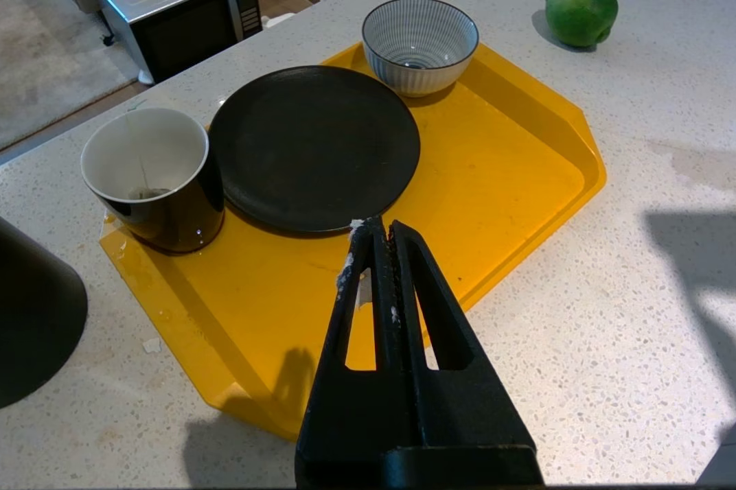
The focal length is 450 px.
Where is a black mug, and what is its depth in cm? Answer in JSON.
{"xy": [150, 172], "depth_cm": 36.6}
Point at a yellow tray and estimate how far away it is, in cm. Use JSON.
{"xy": [236, 299], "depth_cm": 36.7}
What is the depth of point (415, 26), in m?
0.48
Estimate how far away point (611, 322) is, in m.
0.36
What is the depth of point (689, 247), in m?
0.40
